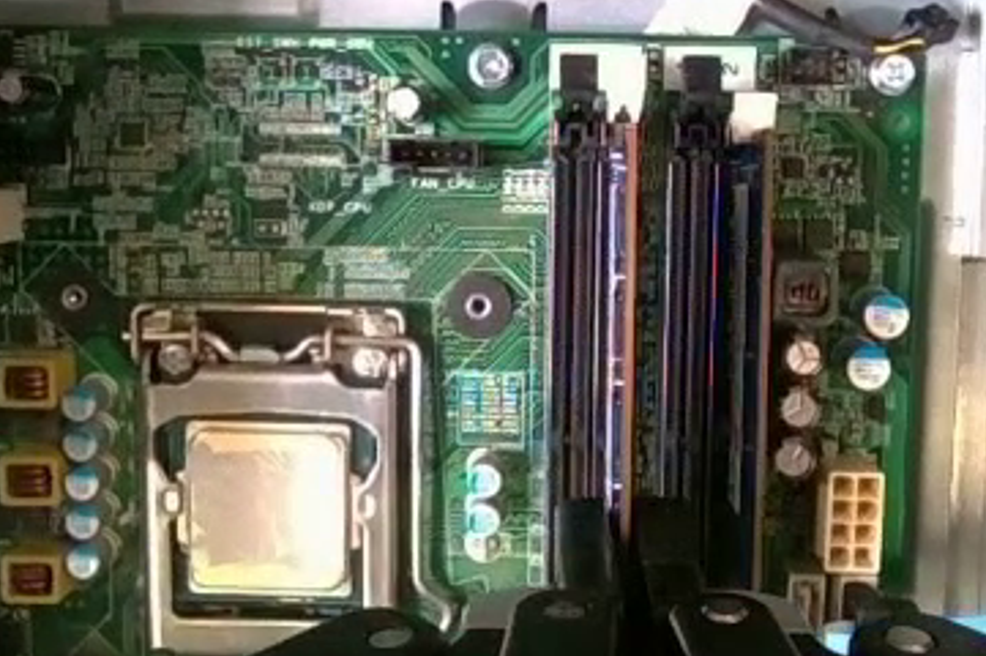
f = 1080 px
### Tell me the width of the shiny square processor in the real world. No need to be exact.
3 cm

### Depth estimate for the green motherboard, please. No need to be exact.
20 cm

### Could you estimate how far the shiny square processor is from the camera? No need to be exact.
20 cm

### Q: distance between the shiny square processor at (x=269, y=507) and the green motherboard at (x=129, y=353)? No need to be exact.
4 cm

